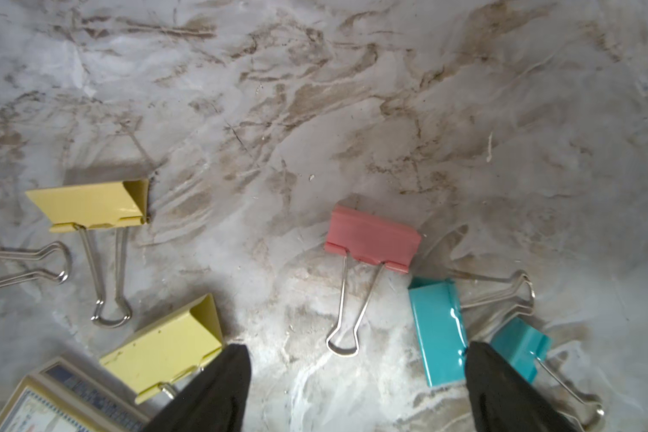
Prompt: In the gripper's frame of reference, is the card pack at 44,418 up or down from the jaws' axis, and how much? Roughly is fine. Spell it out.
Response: seven centimetres down

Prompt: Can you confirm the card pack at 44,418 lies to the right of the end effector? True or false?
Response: false

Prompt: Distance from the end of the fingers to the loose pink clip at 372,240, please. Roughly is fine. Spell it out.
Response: seven centimetres

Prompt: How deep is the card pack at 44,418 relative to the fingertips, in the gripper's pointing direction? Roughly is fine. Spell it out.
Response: two centimetres

